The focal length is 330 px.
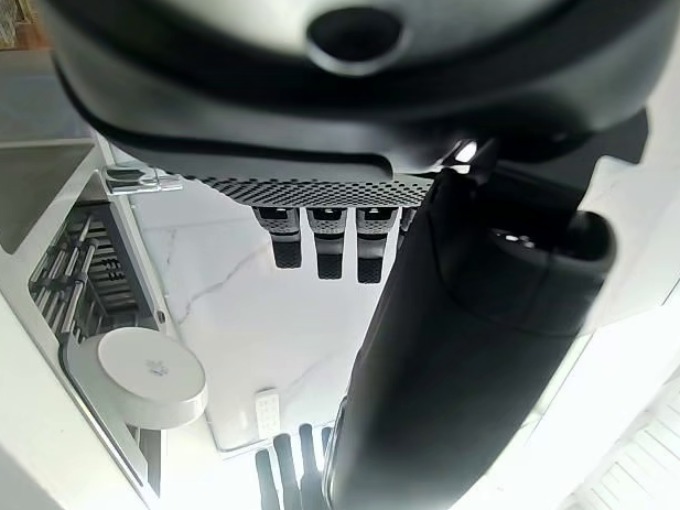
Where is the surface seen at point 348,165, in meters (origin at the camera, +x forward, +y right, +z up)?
(0.061, 0.002, 0.016)

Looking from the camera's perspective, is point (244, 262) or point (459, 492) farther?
point (244, 262)

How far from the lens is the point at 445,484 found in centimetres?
7.0

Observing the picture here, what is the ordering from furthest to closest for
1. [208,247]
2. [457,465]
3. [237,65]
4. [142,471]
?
[208,247] > [142,471] > [457,465] > [237,65]

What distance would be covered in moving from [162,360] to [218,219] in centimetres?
34.6

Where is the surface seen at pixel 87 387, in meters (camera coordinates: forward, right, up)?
(0.271, -0.202, -0.106)

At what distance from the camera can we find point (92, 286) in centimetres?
52.4

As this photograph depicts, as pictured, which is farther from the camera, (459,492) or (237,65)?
(459,492)

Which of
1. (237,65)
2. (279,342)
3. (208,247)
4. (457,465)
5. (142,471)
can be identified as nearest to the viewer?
(237,65)

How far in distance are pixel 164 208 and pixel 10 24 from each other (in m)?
0.32

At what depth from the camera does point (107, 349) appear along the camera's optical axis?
41.0 centimetres

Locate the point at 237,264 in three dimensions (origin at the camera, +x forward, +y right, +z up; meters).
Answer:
(0.790, -0.239, -0.025)

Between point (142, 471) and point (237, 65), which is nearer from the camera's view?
point (237, 65)

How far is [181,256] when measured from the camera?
2.375 feet

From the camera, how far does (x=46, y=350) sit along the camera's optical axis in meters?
0.23

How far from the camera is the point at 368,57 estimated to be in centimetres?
4.5

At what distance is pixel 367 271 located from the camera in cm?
19.5

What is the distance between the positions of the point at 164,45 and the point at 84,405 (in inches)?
12.34

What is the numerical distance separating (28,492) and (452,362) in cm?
27.4

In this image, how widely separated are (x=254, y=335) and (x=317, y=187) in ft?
2.94

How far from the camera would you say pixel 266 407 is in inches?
43.27

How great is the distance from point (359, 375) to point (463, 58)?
6.2cm

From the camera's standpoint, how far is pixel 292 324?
3.146ft
